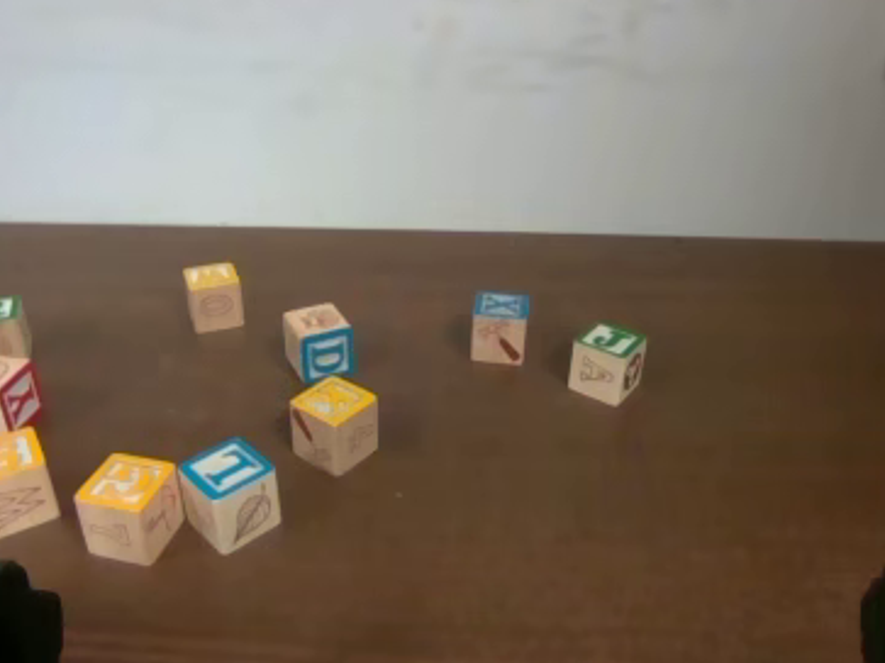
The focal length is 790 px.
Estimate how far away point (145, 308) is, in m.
0.521
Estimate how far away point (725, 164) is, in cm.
62.0
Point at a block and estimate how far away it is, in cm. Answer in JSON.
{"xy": [227, 474], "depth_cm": 33.1}
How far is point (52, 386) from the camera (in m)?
0.440
